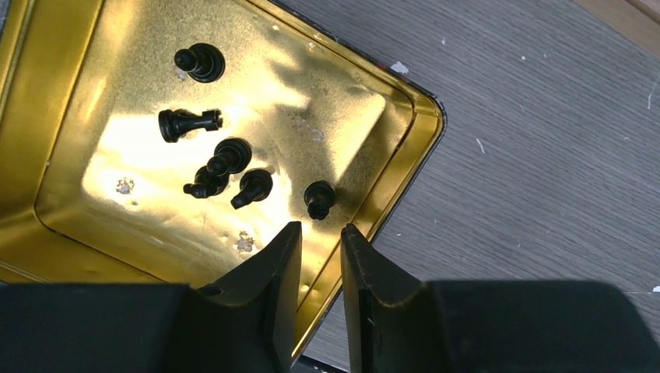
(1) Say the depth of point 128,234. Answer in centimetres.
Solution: I'd say 20.2 cm.
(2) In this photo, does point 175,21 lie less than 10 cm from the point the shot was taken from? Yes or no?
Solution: No
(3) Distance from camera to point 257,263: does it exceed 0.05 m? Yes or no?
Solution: Yes
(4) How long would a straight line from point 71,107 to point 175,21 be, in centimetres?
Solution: That's roughly 7.5 cm.
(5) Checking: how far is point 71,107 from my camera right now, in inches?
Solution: 7.1 in or so.
